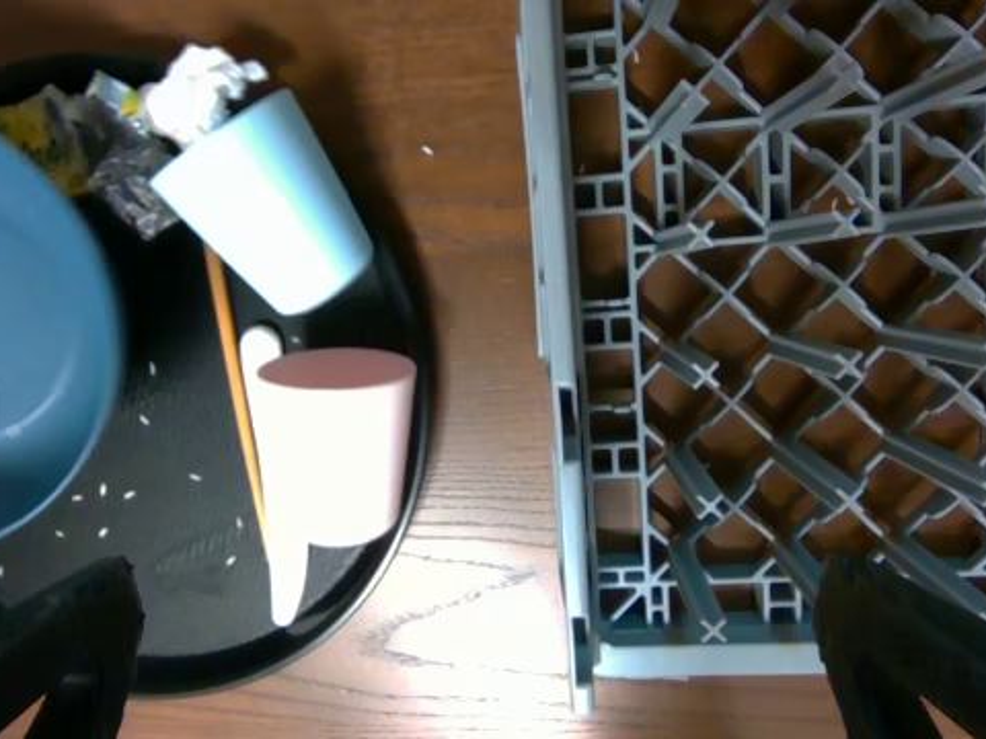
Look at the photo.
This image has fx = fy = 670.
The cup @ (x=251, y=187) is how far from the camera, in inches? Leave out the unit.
11.7
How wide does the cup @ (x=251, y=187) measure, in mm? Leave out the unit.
68
